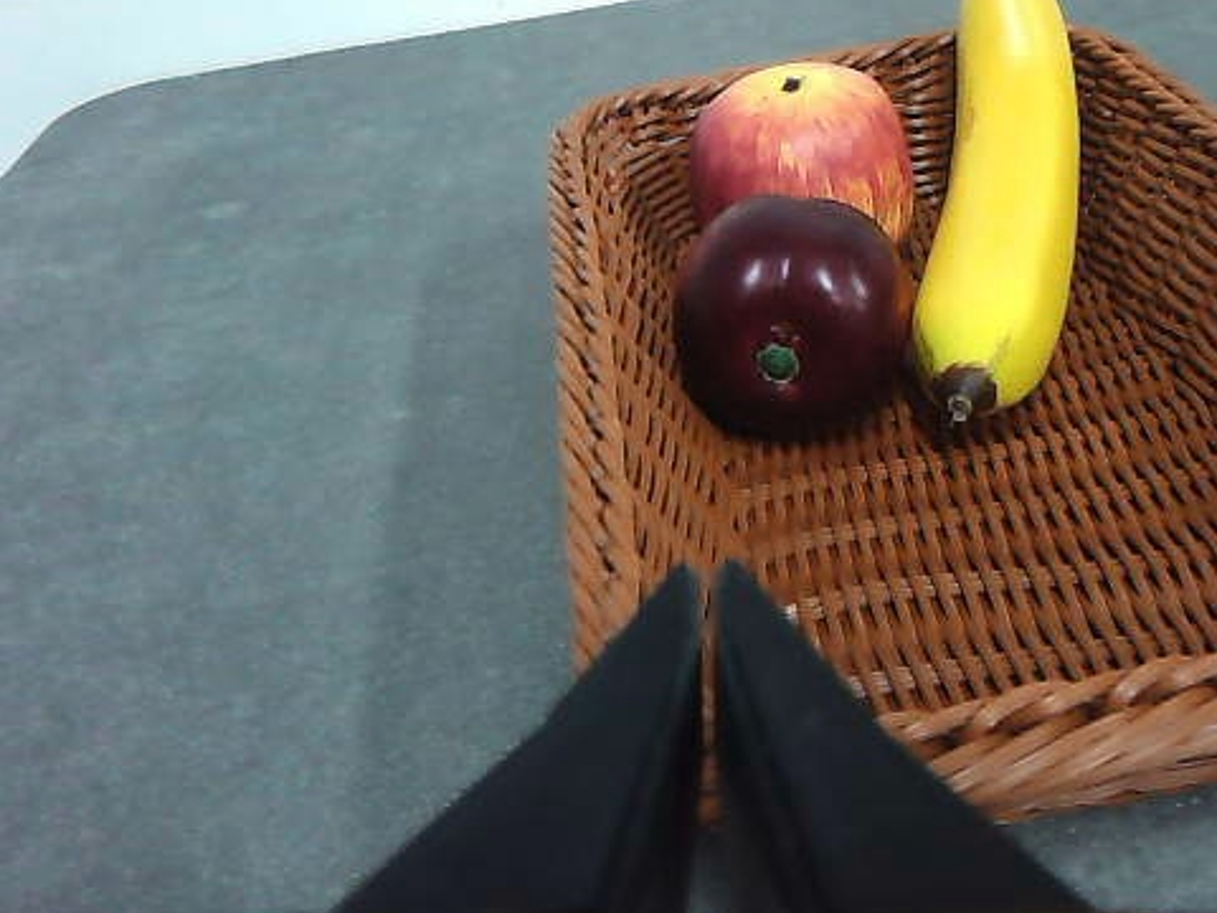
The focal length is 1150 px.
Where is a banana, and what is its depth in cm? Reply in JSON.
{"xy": [990, 300], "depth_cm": 29.1}
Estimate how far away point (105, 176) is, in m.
0.566
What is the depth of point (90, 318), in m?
0.441
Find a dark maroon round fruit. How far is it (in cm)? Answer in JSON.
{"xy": [794, 300], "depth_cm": 28.6}
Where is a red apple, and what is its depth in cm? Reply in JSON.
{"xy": [799, 128], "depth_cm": 33.7}
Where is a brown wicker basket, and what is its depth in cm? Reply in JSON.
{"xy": [1210, 561], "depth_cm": 26.2}
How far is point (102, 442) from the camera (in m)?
0.370
